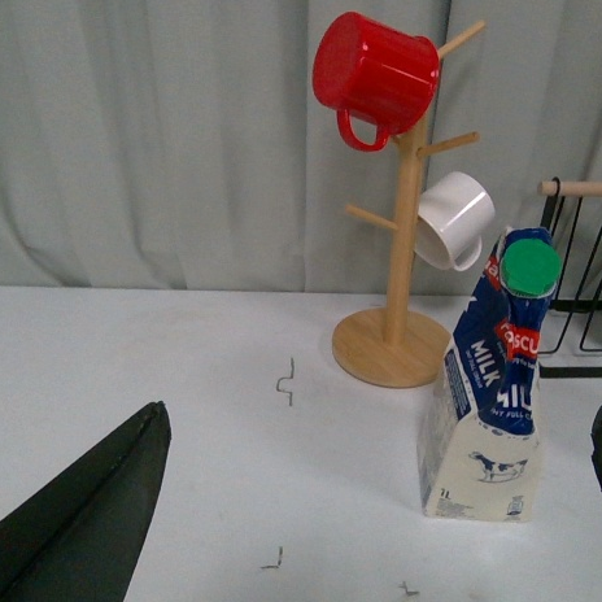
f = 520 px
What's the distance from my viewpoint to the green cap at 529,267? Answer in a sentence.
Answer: I'd say 28 centimetres.
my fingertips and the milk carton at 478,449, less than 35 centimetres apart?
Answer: Yes
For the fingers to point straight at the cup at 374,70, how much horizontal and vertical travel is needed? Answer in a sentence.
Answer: Translate 3 centimetres right and 3 centimetres up.
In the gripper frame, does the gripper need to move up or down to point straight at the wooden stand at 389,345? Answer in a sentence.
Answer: Move down.
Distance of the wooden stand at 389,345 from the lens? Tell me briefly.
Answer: Roughly 53 centimetres.
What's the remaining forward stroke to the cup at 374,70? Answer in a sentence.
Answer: The cup at 374,70 is 30 centimetres ahead.
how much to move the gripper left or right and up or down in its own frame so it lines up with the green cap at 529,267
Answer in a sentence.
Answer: You'd move 10 centimetres right and 5 centimetres down.
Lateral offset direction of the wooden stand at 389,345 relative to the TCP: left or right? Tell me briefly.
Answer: right
